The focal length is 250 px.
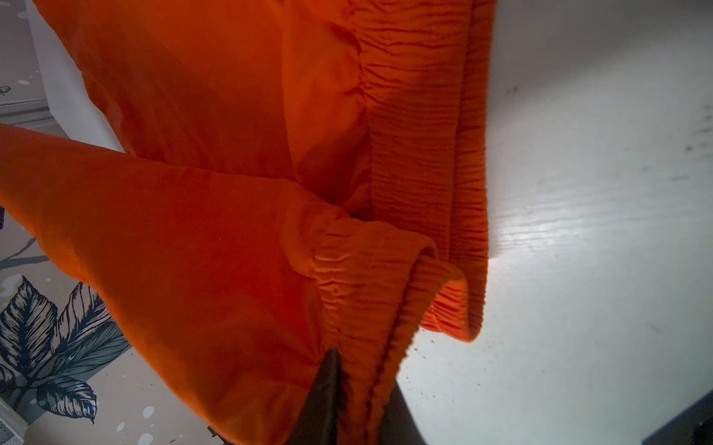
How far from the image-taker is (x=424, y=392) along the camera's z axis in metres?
0.26

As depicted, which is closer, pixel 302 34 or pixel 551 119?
pixel 551 119

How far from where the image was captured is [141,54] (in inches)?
8.78

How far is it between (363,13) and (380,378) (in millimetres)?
137

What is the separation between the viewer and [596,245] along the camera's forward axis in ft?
0.38

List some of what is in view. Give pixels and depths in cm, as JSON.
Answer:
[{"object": "gathered waistband", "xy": [424, 154], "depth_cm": 12.4}]

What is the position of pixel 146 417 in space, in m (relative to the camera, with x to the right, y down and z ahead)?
(-0.526, 0.467, 0.628)

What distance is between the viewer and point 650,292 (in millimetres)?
112

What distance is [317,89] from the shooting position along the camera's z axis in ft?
0.43

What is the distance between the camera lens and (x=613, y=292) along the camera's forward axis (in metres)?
0.12

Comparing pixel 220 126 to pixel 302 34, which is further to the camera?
pixel 220 126

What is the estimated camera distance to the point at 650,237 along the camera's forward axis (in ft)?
0.34

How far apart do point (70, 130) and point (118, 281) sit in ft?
2.06

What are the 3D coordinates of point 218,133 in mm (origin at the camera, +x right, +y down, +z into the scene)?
(-115, -67, 211)

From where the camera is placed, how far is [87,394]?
1.860ft

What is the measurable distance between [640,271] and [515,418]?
157 mm

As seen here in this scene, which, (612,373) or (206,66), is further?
(206,66)

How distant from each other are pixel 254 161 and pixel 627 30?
0.685 feet
